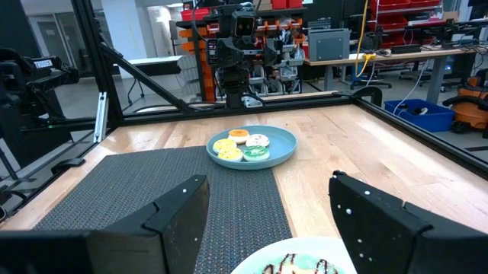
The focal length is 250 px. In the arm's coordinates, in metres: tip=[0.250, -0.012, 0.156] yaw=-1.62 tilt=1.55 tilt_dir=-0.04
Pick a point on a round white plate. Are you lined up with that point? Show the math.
Round white plate: pixel (325, 247)
Where the gripper would land if lowered vertically: below the image
Error right in the image ≈ 0.056 m
Error up in the image ≈ 0.096 m
Image right, in the arm's axes = (cos(yaw), sin(yaw)) = (cos(-1.62), sin(-1.62)) = (-0.049, -0.999)
Image up, in the arm's axes = (-sin(yaw), cos(yaw)) = (0.999, -0.049)
Move = error right × image right + error up × image up = 0.056 × (-0.049, -0.999) + 0.096 × (0.999, -0.049) = (0.093, -0.061) m
New position = tip + move = (0.250, -0.012) + (0.093, -0.061) = (0.343, -0.073) m
Distance to move = √(0.093² + (-0.061)²) = 0.111 m
Lined up (within 0.02 m)? 0.111 ≥ 0.02, so no
